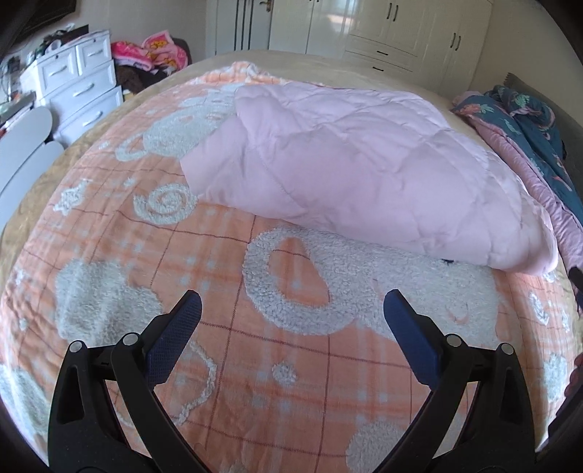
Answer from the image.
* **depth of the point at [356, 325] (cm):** 17
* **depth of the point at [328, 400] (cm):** 13
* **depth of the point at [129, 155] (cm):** 26
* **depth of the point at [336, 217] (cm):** 17
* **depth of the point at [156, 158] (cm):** 26
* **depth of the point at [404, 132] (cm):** 18
